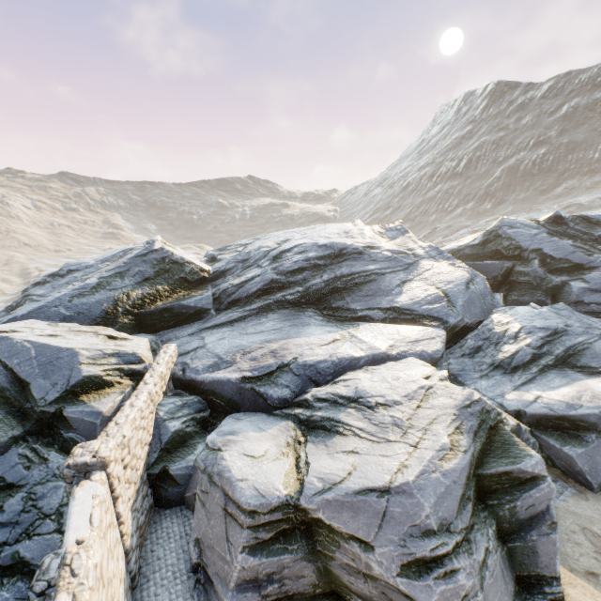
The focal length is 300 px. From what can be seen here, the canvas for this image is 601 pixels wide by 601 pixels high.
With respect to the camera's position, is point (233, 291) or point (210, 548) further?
point (233, 291)

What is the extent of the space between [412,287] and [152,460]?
464 inches

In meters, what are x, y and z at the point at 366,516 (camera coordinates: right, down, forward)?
(1.09, 3.54, 4.93)

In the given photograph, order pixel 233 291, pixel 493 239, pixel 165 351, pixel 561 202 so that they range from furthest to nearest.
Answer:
pixel 561 202, pixel 493 239, pixel 233 291, pixel 165 351

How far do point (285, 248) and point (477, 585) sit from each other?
48.3ft

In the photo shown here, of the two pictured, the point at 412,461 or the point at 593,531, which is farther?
the point at 593,531

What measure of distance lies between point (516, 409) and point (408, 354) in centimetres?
353

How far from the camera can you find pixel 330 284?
14422 mm

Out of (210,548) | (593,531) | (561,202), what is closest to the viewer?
(210,548)

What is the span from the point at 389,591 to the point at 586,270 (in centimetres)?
1734

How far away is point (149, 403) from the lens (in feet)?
27.3

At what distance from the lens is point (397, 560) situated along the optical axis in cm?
457

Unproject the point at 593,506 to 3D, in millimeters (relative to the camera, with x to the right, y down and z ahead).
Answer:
(7450, 5233, 7629)

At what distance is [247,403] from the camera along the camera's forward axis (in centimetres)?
931

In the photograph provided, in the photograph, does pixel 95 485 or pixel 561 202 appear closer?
pixel 95 485

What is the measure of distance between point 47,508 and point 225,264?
42.8ft

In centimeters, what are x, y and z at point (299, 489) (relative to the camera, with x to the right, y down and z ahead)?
(-3, 354, 563)

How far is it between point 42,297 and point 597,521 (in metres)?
21.1

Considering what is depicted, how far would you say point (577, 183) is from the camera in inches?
2408

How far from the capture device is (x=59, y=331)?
32.2ft

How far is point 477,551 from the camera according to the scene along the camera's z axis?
4.80 m

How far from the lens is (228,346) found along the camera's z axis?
36.7 ft

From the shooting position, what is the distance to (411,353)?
9.72 metres
